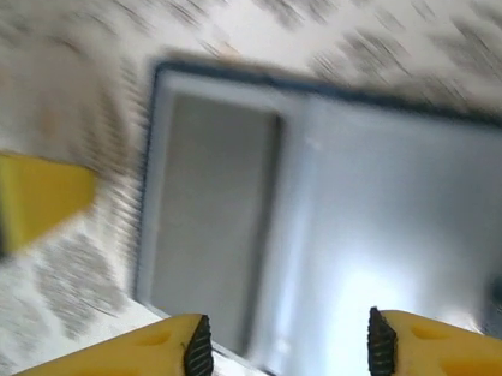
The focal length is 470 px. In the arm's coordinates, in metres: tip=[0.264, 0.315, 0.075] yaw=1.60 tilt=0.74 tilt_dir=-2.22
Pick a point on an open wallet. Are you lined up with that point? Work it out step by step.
Open wallet: pixel (425, 215)
Where the gripper would land, going straight down: (393, 275)
Offset right in the image ≈ 0.011 m
Offset up in the image ≈ 0.018 m
Image right, in the arm's axes = (cos(yaw), sin(yaw)) = (cos(1.60), sin(1.60)) = (-0.029, 1.000)
Image up, in the arm's axes = (-sin(yaw), cos(yaw)) = (-1.000, -0.029)
Move = offset right · image right + offset up · image up = 0.011 · (-0.029, 1.000) + 0.018 · (-1.000, -0.029) = (-0.018, 0.010) m
Target = tip + move = (0.264, 0.315) + (-0.018, 0.010) = (0.246, 0.325) m
Distance to move = √((-0.018)² + 0.010²) = 0.021 m
Lined up (within 0.02 m)? 0.021 ≥ 0.02, so no
